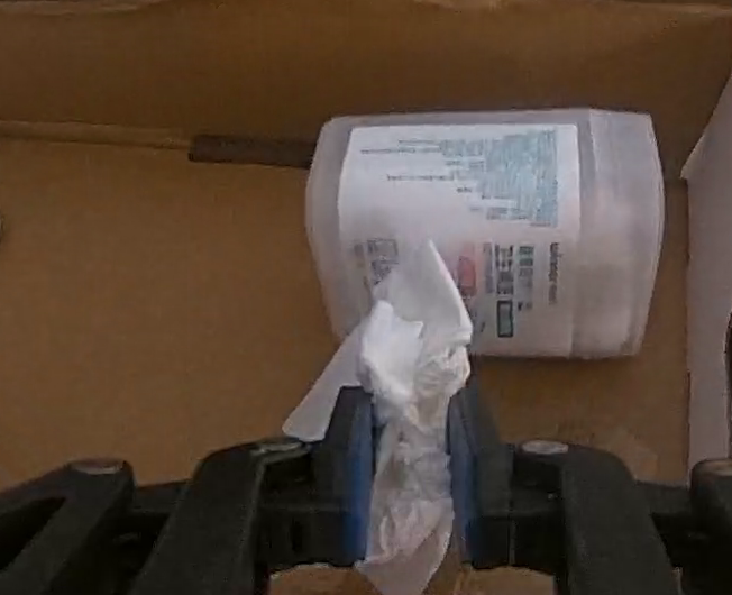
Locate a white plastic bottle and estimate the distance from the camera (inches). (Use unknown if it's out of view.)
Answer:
(486, 234), 7.5 in
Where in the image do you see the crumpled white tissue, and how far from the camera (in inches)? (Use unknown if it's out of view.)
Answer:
(415, 375), 5.0 in
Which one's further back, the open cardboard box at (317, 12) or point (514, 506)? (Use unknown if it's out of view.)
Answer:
open cardboard box at (317, 12)
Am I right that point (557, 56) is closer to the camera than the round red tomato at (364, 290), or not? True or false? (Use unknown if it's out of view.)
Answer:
unknown
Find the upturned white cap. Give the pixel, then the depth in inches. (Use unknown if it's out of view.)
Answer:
unknown
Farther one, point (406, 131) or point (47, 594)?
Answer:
point (406, 131)
